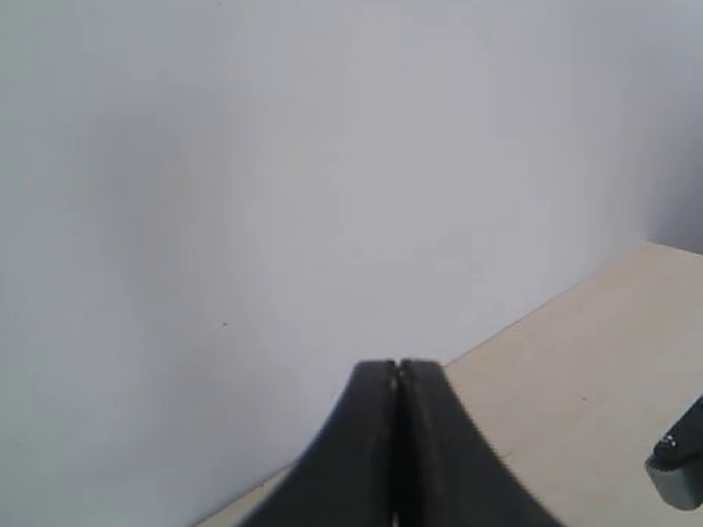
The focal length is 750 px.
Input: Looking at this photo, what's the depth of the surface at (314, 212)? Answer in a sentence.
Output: That's 65.9 centimetres.
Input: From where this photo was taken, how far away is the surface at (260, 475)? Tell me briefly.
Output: Approximately 70.9 centimetres.
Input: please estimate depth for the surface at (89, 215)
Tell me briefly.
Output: Somewhere near 54.2 centimetres.
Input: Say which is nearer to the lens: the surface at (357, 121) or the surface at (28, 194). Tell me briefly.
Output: Going with the surface at (28, 194).
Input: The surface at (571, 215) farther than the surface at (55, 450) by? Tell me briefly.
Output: 31.1 centimetres farther.
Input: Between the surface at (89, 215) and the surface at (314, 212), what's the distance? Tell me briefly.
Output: Close to 19.2 centimetres.
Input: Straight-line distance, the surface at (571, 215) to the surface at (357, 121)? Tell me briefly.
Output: About 35.6 centimetres, straight-line.
